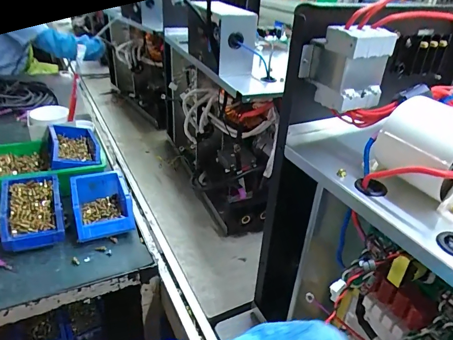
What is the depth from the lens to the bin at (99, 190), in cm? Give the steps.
Opposite edges: (97, 172), (108, 236)
Actual size across the view ≈ 13.8 cm
Size in the image = √((108 − 97)² + (236 − 172)²) = 65 px
Focal length ≈ 340 px
Depth = focal length × actual size / size in the image = 340 × 13.8 / 65 = 72.2 cm
